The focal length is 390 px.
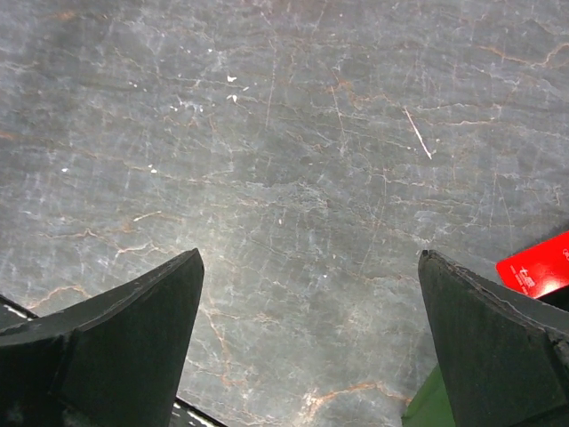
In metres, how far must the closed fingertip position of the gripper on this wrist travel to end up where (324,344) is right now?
0.299

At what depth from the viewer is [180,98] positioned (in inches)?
18.64

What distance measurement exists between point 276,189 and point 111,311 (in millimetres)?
361

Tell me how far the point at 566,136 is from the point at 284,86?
33.2 cm

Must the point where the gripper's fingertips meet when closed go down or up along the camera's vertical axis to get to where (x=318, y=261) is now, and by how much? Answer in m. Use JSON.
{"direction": "down", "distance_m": 0.036}

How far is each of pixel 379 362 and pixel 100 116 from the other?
436 mm

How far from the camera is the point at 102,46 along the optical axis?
0.494m

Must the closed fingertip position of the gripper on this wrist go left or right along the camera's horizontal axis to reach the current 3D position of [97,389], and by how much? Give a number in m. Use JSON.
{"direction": "left", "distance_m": 0.048}

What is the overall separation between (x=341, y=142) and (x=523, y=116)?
212 millimetres

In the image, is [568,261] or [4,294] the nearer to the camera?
[568,261]

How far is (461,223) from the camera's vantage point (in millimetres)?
416

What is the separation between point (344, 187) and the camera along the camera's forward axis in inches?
17.19

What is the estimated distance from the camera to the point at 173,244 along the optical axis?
45.2cm

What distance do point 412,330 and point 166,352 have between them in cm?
35.2

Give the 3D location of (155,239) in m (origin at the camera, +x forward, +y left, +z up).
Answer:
(0.455, 0.148, -0.030)

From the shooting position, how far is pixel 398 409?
0.400 m

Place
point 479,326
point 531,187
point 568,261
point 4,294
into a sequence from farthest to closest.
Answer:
point 4,294, point 531,187, point 568,261, point 479,326

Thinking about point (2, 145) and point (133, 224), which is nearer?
point (133, 224)

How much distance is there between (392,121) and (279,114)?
133 millimetres

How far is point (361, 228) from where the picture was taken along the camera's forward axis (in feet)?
1.406

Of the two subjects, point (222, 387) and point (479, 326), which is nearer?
point (479, 326)

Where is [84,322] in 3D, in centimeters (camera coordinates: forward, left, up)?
(8.3, 4.2, -2.3)

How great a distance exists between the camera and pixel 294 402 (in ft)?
1.359

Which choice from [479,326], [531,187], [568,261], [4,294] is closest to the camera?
[479,326]

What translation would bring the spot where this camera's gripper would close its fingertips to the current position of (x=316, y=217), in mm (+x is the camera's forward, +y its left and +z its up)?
(287, -28, 13)

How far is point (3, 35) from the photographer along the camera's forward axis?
0.513 metres

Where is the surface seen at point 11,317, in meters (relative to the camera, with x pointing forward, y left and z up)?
(0.463, 0.313, -0.119)
